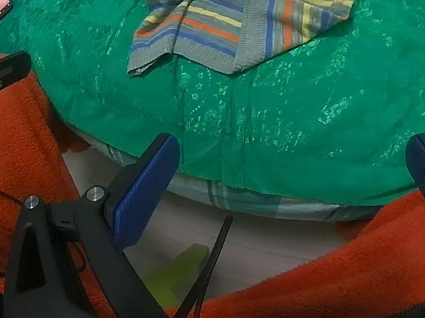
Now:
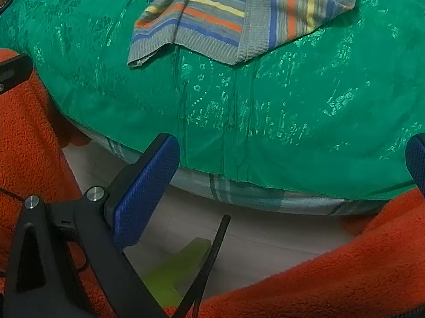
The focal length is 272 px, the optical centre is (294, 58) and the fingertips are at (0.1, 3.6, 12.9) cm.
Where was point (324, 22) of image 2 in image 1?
[319, 32]
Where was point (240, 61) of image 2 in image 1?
[237, 71]
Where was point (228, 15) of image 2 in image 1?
[226, 25]
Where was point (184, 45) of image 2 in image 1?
[183, 54]
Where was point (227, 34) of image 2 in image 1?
[224, 44]
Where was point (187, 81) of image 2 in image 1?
[186, 89]
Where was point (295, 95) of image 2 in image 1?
[290, 104]
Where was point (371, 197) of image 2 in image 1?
[366, 202]
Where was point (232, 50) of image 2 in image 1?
[229, 59]
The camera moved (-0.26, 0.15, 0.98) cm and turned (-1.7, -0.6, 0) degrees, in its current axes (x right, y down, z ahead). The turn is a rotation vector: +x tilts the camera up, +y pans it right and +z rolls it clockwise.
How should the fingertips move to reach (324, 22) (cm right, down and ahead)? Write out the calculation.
Match in image 1: (319, 32)
Lens distortion: small
With the camera's turn undone = (319, 32) rotated by (1.7, 0.6, 0) degrees = (322, 24)
Parallax in x = 322 − 324 = -2 px, too small to triangulate
Depth by eye ≈ 36.9 cm
Right of the camera ≈ 4.2 cm
Down from the camera ≈ -5.0 cm
Offset = (right, down, depth) − fingertips = (4.2, -5.0, 36.9) − (0.1, 3.6, 12.9) = (4.1, -8.6, 24.0) cm
If I closed now, would that point be between the fingertips? no
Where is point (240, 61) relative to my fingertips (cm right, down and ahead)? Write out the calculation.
Match in image 1: (237, 71)
Lens distortion: small
With the camera's turn undone = (237, 71) rotated by (1.7, 0.6, 0) degrees = (240, 63)
Parallax in y = 63 − 61 = 2 px, too small to triangulate
Depth by eye ≈ 33.0 cm
Right of the camera = (x − centre x) × depth / focal length = (240 − 294) × 33.0 / 272 = -6.6 cm
Down from the camera = (y − centre y) × depth / focal length = (61 − 58) × 33.0 / 272 = 0.4 cm
Offset = (right, down, depth) − fingertips = (-6.6, 0.4, 33.0) − (0.1, 3.6, 12.9) = (-6.7, -3.2, 20.1) cm
If I closed now, would that point be between the fingertips? no
